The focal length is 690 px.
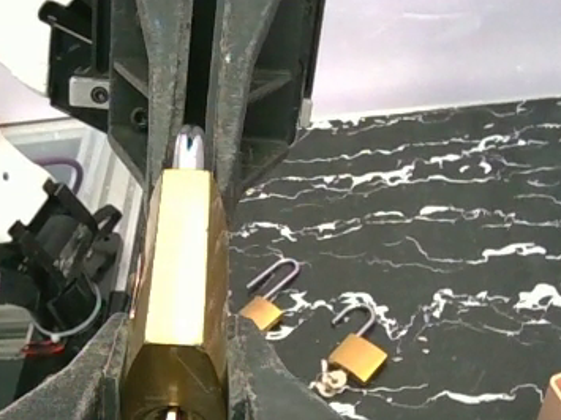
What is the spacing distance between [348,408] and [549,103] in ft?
1.354

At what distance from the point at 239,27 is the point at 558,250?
0.517 metres

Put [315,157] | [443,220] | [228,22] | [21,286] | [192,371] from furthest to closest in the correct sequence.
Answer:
[315,157], [443,220], [21,286], [228,22], [192,371]

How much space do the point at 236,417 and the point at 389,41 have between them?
710mm

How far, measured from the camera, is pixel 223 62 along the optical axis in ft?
0.547

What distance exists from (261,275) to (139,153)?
431 millimetres

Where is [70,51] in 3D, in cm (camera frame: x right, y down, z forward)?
(-10.0, -7.5, 32.2)

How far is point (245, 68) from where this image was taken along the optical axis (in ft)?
0.550

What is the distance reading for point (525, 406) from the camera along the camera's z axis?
0.519m

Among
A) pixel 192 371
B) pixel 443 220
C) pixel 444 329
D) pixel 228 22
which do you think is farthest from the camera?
pixel 443 220

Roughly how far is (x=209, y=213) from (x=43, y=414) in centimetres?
5.0

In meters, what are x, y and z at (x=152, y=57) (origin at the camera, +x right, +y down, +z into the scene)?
(-0.031, -0.037, 0.167)

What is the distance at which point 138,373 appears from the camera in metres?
0.103

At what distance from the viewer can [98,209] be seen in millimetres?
656

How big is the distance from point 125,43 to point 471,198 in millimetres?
516

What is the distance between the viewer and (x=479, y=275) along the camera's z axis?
0.606 meters

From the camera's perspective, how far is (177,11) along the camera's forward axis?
171 mm

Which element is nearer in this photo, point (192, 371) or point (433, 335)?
point (192, 371)

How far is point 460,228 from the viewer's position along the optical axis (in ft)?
2.122

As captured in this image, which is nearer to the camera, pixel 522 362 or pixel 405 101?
pixel 522 362

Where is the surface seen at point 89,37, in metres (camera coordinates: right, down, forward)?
(-0.089, -0.080, 0.317)

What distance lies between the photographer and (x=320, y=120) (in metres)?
0.777

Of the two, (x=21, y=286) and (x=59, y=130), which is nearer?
(x=21, y=286)
